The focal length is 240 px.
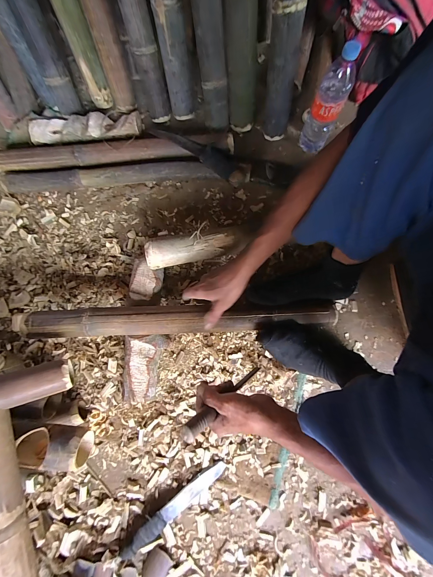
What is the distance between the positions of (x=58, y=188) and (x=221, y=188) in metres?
0.439

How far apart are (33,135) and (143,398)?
746mm

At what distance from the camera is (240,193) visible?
648mm

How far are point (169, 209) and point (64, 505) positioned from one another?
70.9 cm

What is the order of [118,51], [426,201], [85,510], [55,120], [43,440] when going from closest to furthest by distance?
[426,201] → [43,440] → [85,510] → [118,51] → [55,120]

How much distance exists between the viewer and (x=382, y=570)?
455 mm

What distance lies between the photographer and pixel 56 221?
0.654 m

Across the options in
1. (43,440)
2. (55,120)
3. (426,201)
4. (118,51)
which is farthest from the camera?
(55,120)

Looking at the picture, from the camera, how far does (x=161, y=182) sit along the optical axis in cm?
66.2

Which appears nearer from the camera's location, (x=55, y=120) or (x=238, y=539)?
(x=238, y=539)

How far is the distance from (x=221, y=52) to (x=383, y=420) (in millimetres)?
738

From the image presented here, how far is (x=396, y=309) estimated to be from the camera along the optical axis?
0.563 m

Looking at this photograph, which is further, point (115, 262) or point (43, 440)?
point (115, 262)

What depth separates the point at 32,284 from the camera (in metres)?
0.612

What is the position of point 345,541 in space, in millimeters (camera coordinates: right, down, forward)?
(251, 492, 471)

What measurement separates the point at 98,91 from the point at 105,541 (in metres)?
1.078

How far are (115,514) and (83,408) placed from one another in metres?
0.222

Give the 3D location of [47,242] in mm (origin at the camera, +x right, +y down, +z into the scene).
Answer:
(-446, -122, 639)

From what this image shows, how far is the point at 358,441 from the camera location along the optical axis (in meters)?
0.197

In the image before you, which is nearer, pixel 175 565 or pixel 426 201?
pixel 426 201

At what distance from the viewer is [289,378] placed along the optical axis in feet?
1.749

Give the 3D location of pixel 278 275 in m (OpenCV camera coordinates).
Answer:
(0.152, -0.031, 0.593)

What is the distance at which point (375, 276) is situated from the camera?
0.582 meters
